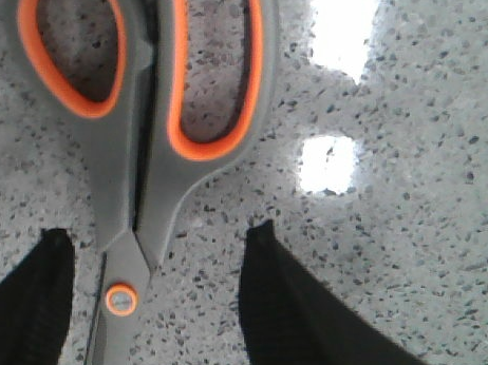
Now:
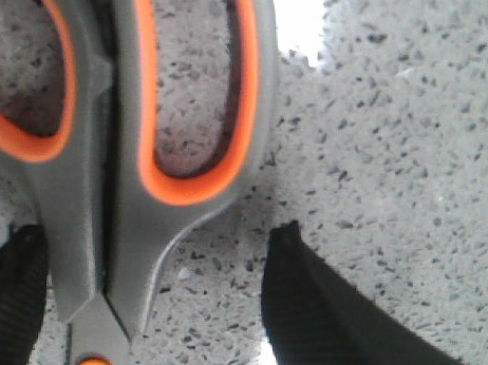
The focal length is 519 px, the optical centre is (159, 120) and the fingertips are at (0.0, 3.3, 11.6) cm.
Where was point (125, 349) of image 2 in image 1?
[146, 281]
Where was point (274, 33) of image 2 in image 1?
[277, 32]
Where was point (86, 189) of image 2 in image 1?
[126, 143]
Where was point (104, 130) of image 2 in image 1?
[143, 99]
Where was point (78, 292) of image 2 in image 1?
[114, 225]
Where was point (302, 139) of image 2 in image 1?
[298, 119]
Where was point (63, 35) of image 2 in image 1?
[119, 23]
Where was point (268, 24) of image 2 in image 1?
[273, 26]
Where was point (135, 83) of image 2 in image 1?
[170, 65]
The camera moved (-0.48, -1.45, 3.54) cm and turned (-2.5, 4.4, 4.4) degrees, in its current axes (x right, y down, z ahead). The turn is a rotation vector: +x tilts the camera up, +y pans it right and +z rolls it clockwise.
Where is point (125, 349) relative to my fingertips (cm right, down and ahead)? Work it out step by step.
Same point in image 1: (146, 281)
Lens distortion: small
Without the rotation = (146, 281) rotated by (2.5, -4.4, -4.4) degrees = (118, 259)
Parallax in y = 259 - 349 = -90 px
Pixels from centre = 259 - 120 = 139 px
Depth = (focal length * move down - pixels from centre * move ahead) / parallax = (519 * (-1.45) - 139 * 3.54) / (-90) = (-752.55 - 492.06) / (-90) = -1244.61 / (-90) = 13.8 cm
Right of the camera = (x - centre x) * depth / focal length = (125 - 159) * 13.8 / 519 = -0.9 cm
Down from the camera = (y - centre y) * depth / focal length = (349 - 120) * 13.8 / 519 = 6.1 cm
From the fingertips = (right, down, depth) - fingertips = (-0.9, 6.1, 13.8) - (0.0, 3.3, 11.6) = (-0.9, 2.8, 2.2) cm
Between the fingers? no
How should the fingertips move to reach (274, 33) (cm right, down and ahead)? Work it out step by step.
Same point in image 1: (277, 32)
Lens distortion: small
Without the rotation = (277, 32) rotated by (2.5, -4.4, -4.4) degrees = (229, 3)
Parallax in x = 229 - 274 = -45 px
Pixels from centre = 229 - 159 = 70 px
Depth = (focal length * move right - pixels from centre * move ahead) / parallax = (519 * (-0.48) - 70 * 3.54) / (-45) = (-249.12 - 247.8) / (-45) = -496.92 / (-45) = 11.0 cm
Right of the camera = (x - centre x) * depth / focal length = (274 - 159) * 11.0 / 519 = 2.4 cm
Down from the camera = (y - centre y) * depth / focal length = (33 - 120) * 11.0 / 519 = -1.8 cm
From the fingertips = (right, down, depth) - fingertips = (2.4, -1.8, 11.0) - (0.0, 3.3, 11.6) = (2.4, -5.1, -0.6) cm
Between the fingers? no
